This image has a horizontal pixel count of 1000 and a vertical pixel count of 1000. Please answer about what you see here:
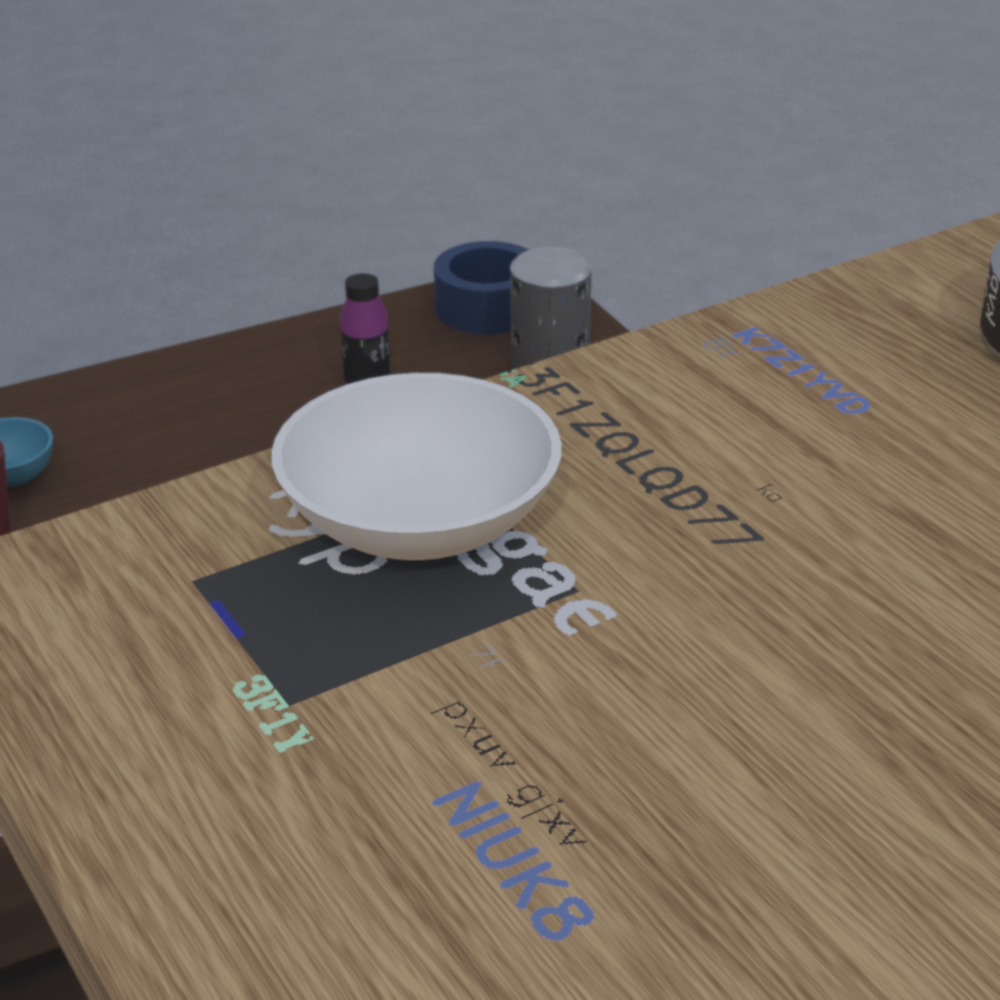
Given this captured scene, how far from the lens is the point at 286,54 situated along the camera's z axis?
349.1 cm

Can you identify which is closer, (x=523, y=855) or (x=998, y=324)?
(x=523, y=855)

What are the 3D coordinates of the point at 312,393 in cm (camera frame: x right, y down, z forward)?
(-17.4, -9.9, 164.6)

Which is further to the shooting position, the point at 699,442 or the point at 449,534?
the point at 699,442

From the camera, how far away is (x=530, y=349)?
1.63 meters

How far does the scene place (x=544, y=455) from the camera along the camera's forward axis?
560 mm

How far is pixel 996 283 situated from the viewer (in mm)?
636

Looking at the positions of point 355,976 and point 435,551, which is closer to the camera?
point 355,976

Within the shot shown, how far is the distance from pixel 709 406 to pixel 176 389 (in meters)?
1.10

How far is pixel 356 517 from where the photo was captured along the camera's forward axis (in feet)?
1.85

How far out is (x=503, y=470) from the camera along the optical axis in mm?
576

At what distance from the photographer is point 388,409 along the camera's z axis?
58.9 cm

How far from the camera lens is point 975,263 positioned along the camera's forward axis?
0.71 m

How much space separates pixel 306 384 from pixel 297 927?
4.115 feet

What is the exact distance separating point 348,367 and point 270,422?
0.09m

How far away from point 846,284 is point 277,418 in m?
0.97

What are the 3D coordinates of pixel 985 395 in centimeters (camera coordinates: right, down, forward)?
(17.2, -3.7, 62.8)
